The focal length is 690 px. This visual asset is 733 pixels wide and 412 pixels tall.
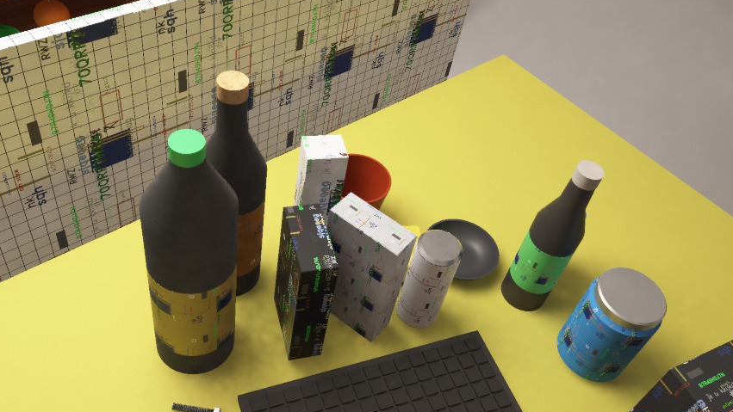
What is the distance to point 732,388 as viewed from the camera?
0.665 m

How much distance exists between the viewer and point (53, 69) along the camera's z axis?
2.644ft

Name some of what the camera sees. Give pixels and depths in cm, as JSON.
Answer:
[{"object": "bolt", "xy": [197, 410], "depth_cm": 72.8}, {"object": "can", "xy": [428, 278], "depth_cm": 77.6}, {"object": "box", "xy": [304, 279], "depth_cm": 68.2}, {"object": "bottle", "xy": [551, 241], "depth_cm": 79.9}]

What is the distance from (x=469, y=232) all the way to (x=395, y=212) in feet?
0.356

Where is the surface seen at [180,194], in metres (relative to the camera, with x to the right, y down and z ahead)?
(-0.157, -0.009, 0.582)

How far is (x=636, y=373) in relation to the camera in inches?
33.81

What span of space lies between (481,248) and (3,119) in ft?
2.034

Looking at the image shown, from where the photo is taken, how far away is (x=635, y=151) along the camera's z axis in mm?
1162

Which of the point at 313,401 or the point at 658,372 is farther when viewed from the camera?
the point at 658,372

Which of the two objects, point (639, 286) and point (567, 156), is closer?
point (639, 286)

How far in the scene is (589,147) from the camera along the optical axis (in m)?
1.150

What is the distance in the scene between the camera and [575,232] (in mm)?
792

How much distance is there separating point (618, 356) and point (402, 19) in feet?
2.274

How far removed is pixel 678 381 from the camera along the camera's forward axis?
664 mm

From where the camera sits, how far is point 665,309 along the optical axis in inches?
30.21

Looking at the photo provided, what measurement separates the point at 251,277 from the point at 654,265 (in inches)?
22.58

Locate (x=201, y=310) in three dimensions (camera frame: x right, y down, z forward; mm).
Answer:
(-162, 103, 677)

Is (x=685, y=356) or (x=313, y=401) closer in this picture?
(x=313, y=401)
